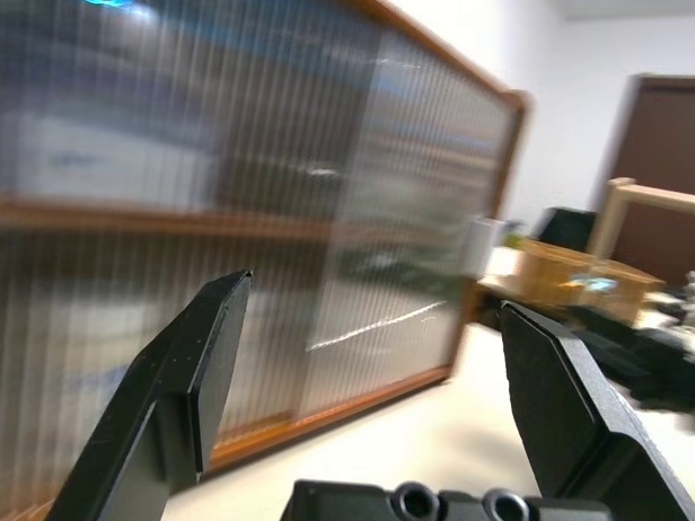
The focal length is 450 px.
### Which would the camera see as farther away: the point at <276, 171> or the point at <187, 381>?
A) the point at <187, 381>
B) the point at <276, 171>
B

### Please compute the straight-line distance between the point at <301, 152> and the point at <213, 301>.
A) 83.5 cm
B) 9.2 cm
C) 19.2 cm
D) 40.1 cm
C

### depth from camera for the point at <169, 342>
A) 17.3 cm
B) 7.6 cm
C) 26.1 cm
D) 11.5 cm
B

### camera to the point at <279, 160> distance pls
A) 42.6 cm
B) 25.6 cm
B

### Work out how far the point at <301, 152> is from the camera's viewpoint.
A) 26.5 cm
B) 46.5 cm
A

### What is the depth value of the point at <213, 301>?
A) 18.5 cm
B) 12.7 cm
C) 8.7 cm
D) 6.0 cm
C

